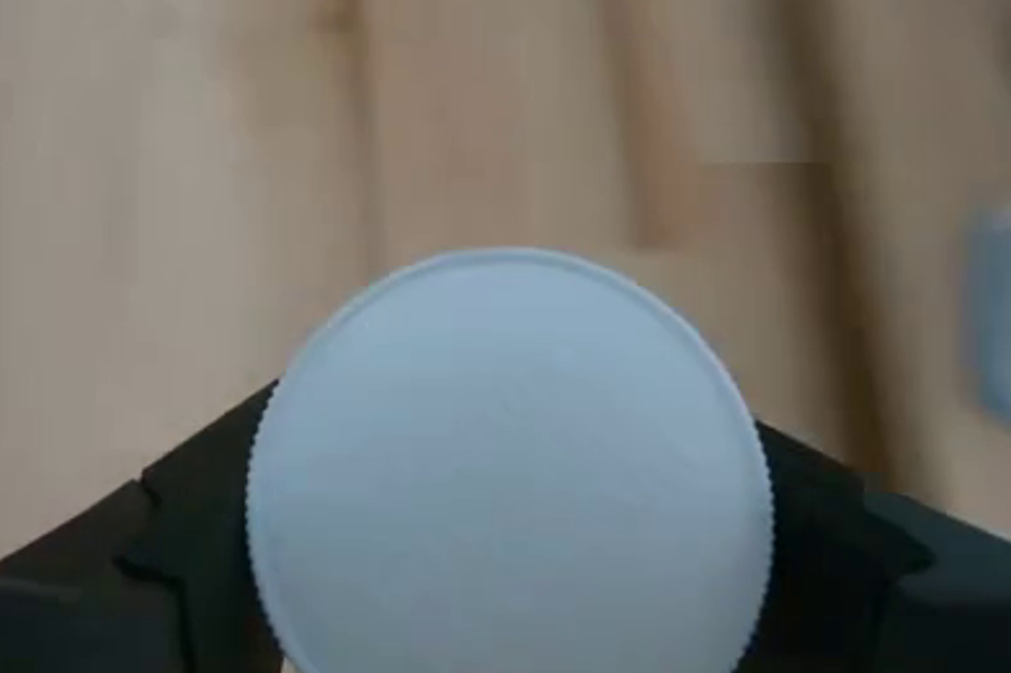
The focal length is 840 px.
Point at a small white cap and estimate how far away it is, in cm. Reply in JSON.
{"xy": [509, 488], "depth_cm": 7.2}
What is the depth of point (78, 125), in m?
0.232
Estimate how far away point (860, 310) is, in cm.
22.0
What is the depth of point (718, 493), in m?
0.072
